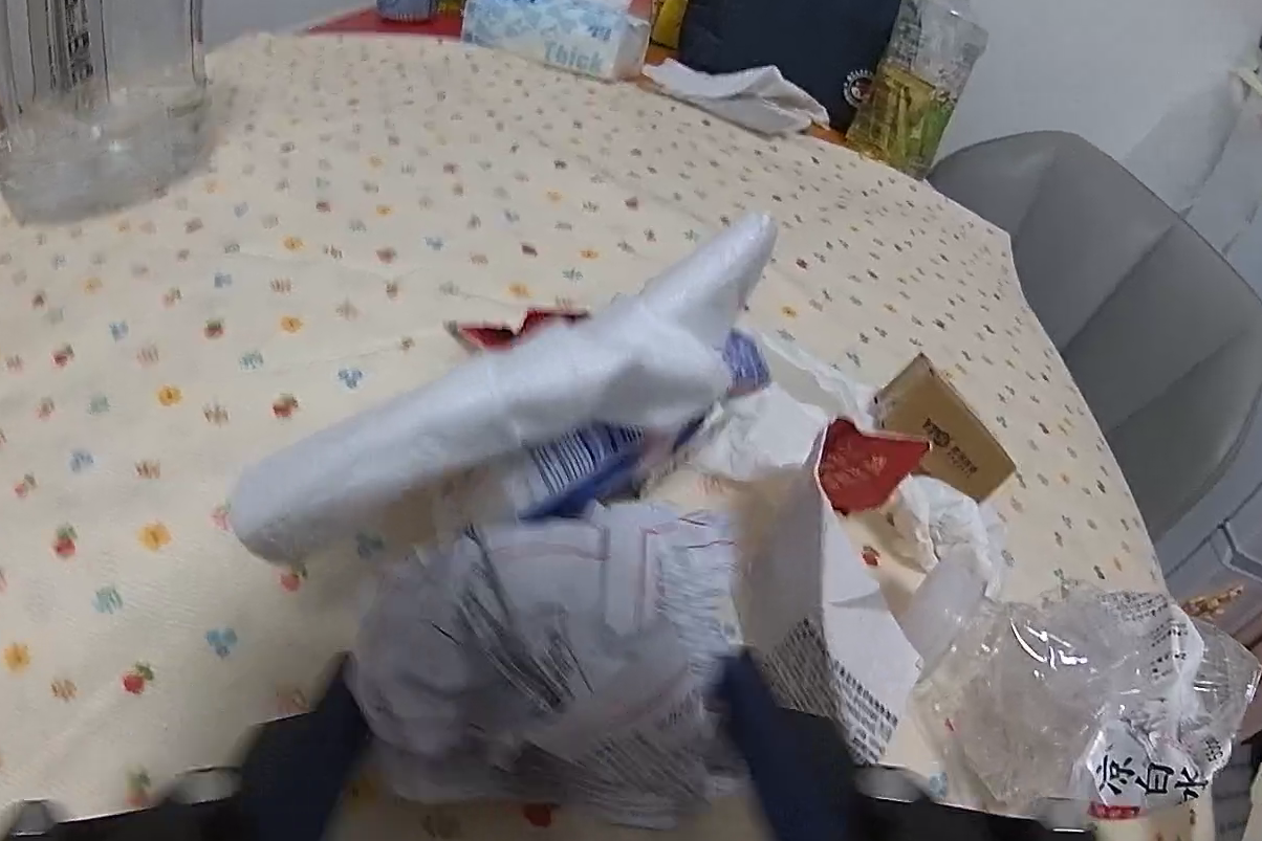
Q1. If the lens is focused on the red torn packet at <864, 464>, should I tell the photographer to turn the focus farther or nearer to sharpen the crumpled printed wrapper?
A1. nearer

Q2. If a text caption were centered exactly between the crumpled printed wrapper and the red torn packet at <864, 464>, on which side of the caption would the red torn packet at <864, 464> be: right or left?
A2. right

Q3. Would light from a torch held at the crumpled printed wrapper have to travel right or left across the picture to reach the red torn packet at <864, 464>?
A3. right

Q4. If a horizontal line swept up the image from its bottom edge, which would it touch first, the crumpled printed wrapper or the red torn packet at <864, 464>?
A4. the crumpled printed wrapper

Q5. If the camera faces along -z, as in OpenGL, which would have the smaller z coordinate, the crumpled printed wrapper or the red torn packet at <864, 464>?
A5. the red torn packet

